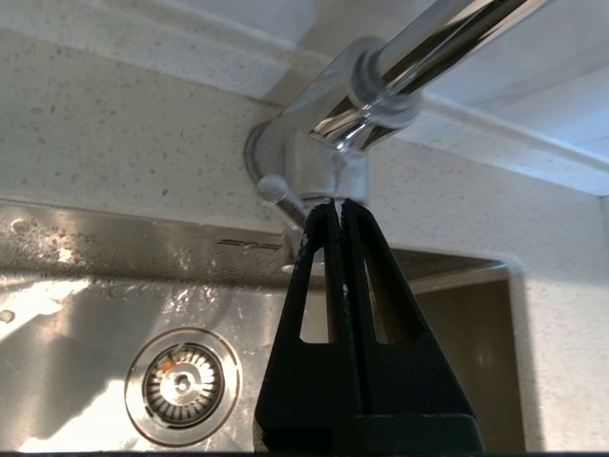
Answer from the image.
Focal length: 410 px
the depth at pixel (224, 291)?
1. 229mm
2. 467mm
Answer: 2
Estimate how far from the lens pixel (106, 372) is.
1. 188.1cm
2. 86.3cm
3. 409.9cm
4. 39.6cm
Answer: 4
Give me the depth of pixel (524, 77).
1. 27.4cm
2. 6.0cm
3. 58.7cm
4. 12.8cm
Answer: 1
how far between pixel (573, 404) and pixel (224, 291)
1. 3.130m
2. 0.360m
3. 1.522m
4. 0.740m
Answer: 2
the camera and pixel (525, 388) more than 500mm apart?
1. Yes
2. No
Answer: 2
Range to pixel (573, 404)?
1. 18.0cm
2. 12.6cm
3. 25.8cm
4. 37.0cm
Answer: 4
